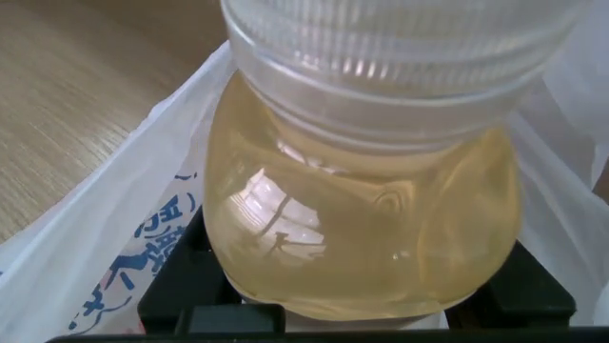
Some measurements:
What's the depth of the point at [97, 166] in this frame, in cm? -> Its depth is about 26.4 cm.
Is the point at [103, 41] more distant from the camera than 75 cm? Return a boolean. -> false
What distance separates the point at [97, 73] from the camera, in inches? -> Estimated at 12.9 in.
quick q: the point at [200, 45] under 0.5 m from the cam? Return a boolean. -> true
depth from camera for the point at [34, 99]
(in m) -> About 0.303 m from the camera.
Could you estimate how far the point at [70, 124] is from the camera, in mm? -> 288 mm from the camera.
